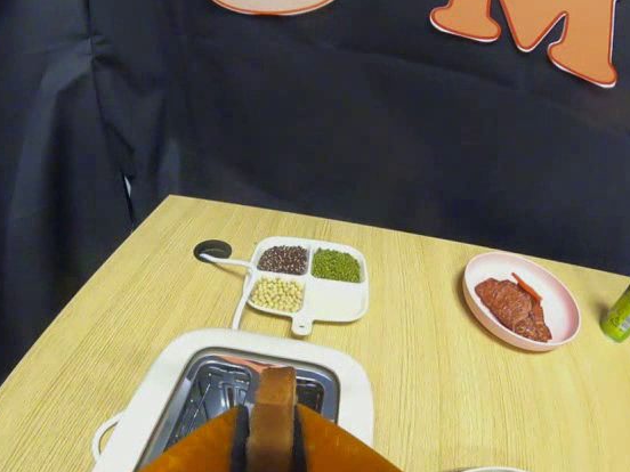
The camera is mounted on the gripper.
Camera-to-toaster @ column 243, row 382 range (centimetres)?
~18.5cm

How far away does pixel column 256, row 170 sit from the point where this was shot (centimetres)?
~78.3cm

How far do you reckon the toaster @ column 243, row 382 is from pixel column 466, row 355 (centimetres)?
~32.4cm

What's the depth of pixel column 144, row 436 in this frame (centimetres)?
~13.5cm

